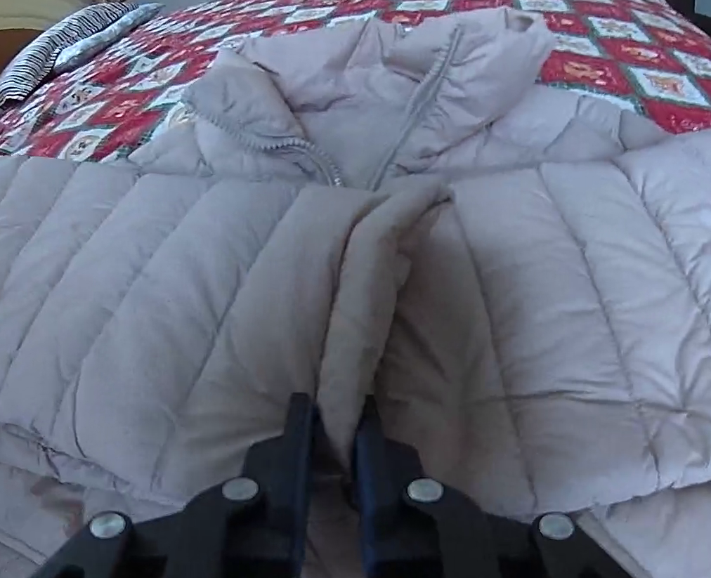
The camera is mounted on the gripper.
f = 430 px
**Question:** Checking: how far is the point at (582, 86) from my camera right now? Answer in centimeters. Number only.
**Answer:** 31.6

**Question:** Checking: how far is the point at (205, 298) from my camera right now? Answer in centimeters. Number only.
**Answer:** 14.5

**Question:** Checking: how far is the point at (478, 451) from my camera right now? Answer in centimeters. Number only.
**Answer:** 12.5

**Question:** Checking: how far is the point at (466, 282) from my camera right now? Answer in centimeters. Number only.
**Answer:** 16.3

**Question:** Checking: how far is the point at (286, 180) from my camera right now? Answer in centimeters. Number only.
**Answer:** 25.6

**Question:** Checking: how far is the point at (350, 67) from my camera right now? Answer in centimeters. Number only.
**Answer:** 30.3

